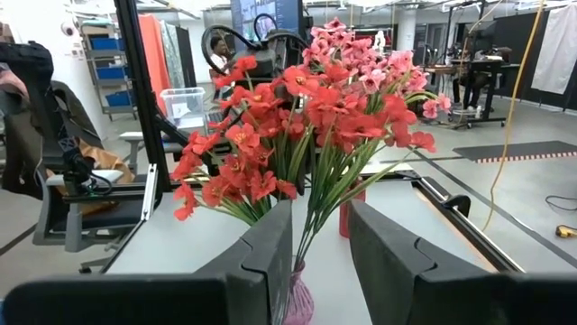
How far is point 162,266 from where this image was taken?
1.839ft

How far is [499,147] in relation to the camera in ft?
12.530

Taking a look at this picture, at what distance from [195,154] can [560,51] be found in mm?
6976

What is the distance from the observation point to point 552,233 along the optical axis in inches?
81.57

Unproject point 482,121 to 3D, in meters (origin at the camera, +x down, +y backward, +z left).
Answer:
(-0.729, -4.872, -3.208)

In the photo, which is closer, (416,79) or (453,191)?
(416,79)

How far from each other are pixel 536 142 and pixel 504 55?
5.339ft

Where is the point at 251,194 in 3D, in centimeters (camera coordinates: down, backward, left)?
(3.4, -33.1, 4.7)

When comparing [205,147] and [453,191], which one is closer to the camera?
[205,147]

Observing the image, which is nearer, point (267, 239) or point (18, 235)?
point (267, 239)

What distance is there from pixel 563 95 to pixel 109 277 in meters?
7.205

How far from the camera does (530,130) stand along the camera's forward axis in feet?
14.568

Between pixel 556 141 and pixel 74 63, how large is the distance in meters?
6.565

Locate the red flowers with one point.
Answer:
(297,117)

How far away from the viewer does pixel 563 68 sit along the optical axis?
16.533 ft

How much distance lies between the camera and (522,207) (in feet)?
7.961

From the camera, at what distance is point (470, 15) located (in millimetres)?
4918

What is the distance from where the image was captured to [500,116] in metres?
5.009
